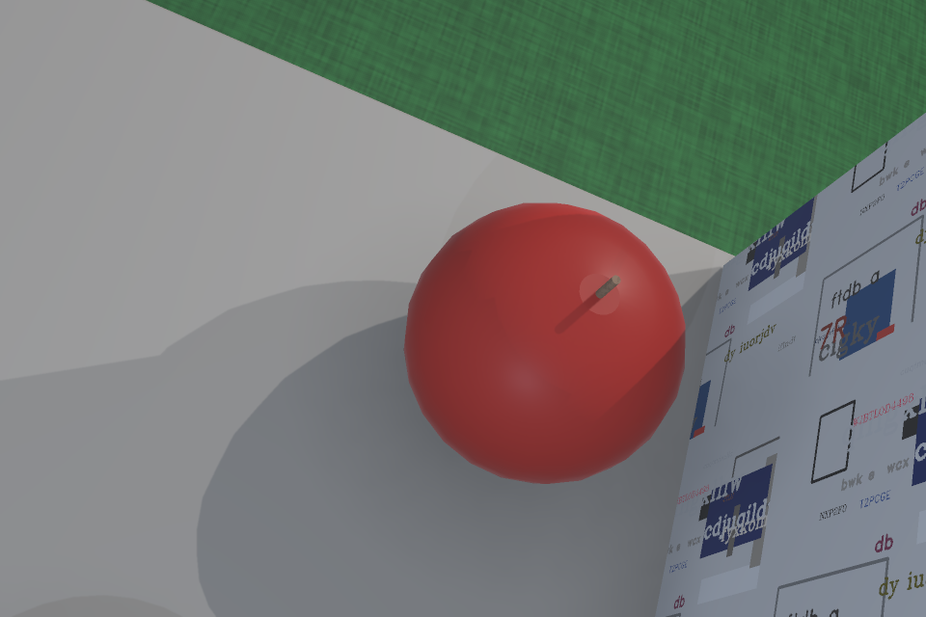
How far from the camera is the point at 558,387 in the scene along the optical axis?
0.30 m

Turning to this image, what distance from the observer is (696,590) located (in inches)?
13.62

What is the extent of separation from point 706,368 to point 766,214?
0.92 metres

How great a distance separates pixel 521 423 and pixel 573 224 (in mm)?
59

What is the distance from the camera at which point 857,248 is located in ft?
1.10

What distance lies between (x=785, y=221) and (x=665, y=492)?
10.1 cm

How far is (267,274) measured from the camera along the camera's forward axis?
365 millimetres

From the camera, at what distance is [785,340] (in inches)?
14.00

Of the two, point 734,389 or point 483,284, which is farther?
point 734,389

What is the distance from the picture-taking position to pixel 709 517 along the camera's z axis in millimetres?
357

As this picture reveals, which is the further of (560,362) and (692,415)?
(692,415)

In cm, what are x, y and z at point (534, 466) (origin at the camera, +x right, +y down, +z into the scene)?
(2.0, 4.4, 32.0)

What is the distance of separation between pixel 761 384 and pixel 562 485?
0.07 m

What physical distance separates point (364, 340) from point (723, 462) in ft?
0.40

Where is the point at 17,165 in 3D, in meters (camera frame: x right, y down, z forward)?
(-0.136, -0.044, 0.351)

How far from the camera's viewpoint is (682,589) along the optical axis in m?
0.35

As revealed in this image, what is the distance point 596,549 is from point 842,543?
0.10 metres

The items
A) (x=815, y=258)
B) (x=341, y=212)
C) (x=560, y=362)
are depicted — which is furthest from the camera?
(x=341, y=212)

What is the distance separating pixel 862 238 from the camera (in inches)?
13.20

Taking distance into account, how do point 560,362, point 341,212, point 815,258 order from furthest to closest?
point 341,212 > point 815,258 > point 560,362

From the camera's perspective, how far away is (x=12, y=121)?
1.168 feet

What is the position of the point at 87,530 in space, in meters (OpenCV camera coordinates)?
(-0.104, 0.062, 0.319)
